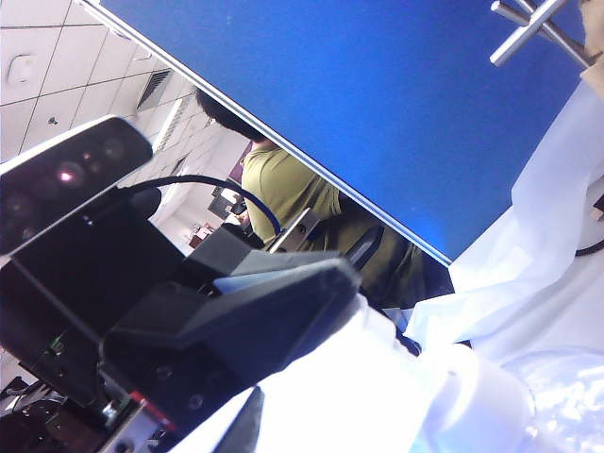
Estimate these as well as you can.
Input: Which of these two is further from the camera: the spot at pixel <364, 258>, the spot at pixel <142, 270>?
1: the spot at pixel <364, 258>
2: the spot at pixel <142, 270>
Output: 1
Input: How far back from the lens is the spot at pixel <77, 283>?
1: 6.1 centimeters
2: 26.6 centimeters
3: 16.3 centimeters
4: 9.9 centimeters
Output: 3
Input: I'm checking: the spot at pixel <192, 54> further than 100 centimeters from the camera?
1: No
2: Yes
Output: 1
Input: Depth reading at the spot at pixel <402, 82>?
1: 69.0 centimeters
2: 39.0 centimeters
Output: 2
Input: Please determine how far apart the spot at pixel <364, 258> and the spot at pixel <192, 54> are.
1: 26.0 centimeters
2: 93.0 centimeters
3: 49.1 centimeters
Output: 3
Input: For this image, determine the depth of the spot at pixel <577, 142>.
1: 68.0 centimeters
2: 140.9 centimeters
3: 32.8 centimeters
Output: 3
